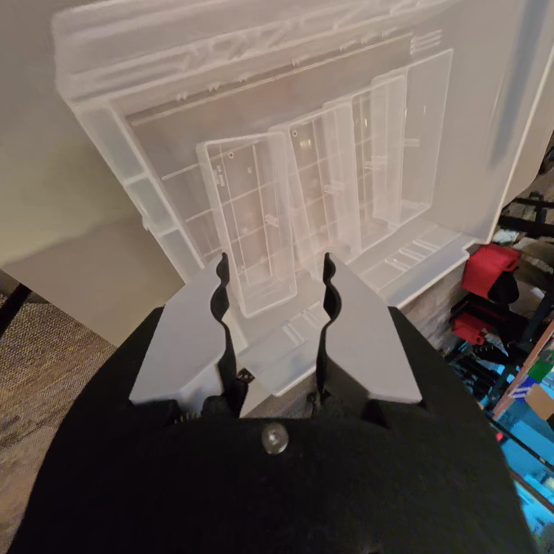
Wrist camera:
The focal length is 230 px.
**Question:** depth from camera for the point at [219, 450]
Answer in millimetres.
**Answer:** 47 millimetres.

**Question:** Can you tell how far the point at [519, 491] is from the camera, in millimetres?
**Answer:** 4872 millimetres.

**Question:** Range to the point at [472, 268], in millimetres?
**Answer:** 2156 millimetres.

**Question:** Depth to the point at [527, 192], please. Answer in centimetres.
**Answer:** 215.6 centimetres.

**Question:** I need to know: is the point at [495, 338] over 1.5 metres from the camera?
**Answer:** Yes.

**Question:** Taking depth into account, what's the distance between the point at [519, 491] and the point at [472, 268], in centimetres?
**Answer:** 624.5 centimetres.

